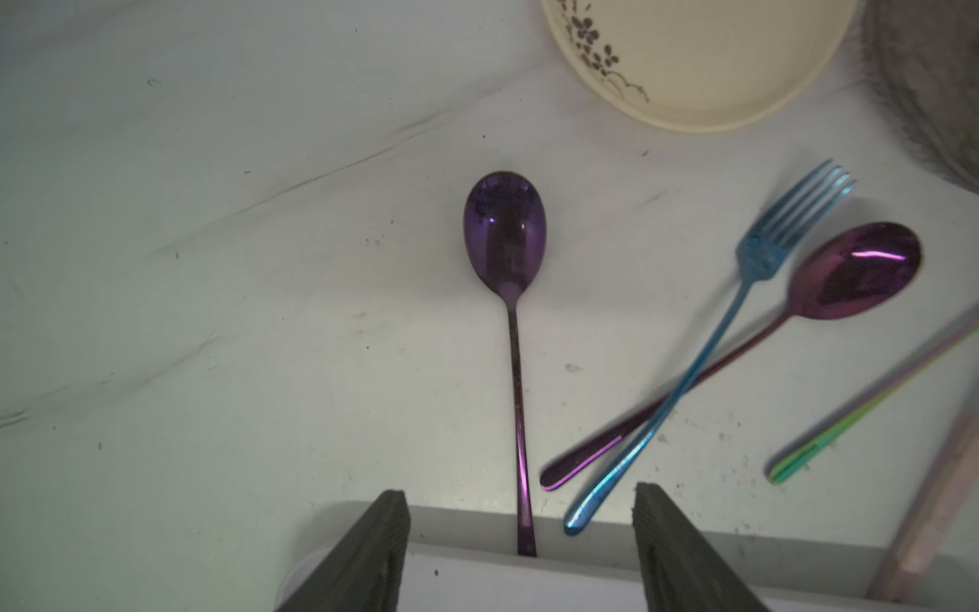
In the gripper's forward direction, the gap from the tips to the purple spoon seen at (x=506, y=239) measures four inches.
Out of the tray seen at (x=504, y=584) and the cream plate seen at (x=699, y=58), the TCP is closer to the tray.
